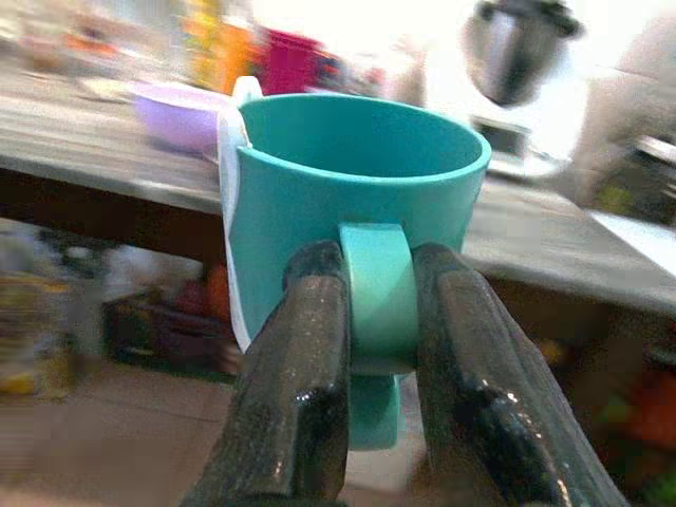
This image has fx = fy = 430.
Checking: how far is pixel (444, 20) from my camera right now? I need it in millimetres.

Approximately 975 millimetres

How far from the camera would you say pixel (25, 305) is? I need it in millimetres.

Approximately 922 millimetres

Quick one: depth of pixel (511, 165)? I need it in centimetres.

Approximately 77.9 centimetres

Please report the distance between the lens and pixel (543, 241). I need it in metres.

Approximately 0.512 metres

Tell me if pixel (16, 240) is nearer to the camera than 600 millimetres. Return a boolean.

False

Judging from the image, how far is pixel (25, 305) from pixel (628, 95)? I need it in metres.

Approximately 1.395 metres

